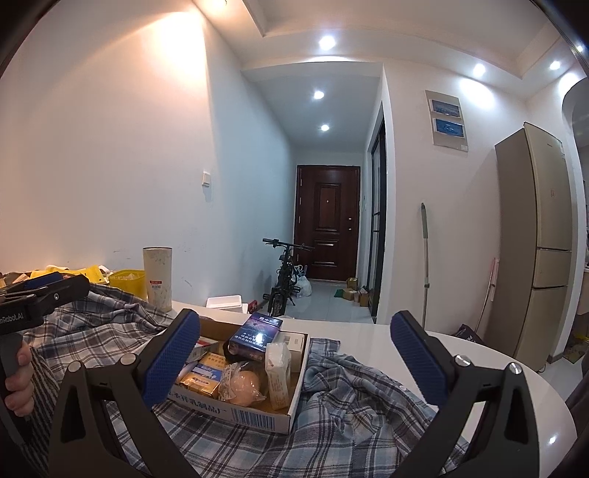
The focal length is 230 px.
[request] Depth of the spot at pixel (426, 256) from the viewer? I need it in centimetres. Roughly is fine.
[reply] I'd estimate 130 cm.
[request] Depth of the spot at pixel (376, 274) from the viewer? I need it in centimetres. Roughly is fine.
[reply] I'd estimate 248 cm.
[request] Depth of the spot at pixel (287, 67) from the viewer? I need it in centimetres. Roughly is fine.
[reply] I'd estimate 153 cm.
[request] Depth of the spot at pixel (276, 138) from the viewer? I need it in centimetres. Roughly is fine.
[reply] I'd estimate 279 cm.
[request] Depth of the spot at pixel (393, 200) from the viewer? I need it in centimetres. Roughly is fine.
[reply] I'd estimate 145 cm.
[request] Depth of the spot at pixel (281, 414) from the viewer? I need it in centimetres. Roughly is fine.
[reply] I'd estimate 18 cm.
